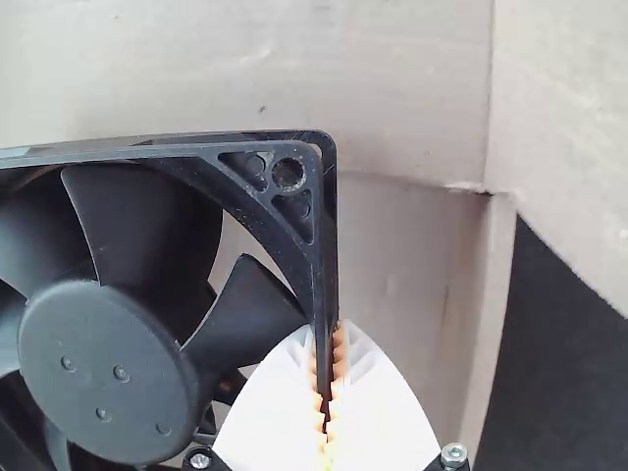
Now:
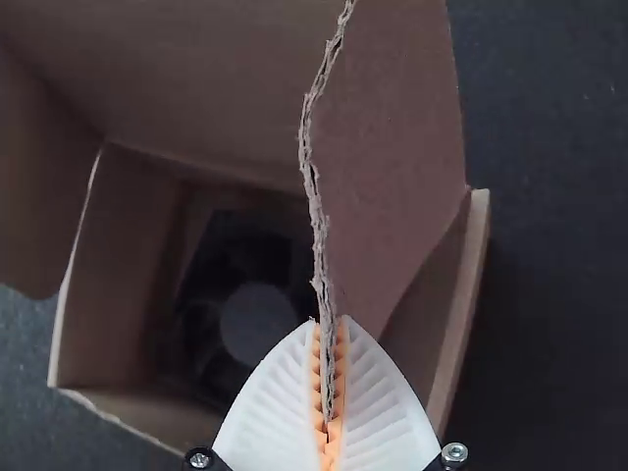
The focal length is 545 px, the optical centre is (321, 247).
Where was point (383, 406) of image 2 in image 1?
moved
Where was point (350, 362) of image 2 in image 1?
moved
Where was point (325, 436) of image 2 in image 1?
moved
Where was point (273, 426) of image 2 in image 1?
moved
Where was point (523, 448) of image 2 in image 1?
[553, 424]
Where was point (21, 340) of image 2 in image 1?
out of view
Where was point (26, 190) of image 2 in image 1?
out of view
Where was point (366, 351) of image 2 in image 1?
moved
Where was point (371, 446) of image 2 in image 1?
moved
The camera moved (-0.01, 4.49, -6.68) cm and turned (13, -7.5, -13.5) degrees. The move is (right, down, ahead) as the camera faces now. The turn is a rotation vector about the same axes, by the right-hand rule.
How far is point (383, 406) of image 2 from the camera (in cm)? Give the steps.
Match in image 1: it moved, so can't triangulate
Depth ≈ 11.4 cm
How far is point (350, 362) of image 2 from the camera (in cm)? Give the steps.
Match in image 1: it moved, so can't triangulate
Depth ≈ 12.7 cm
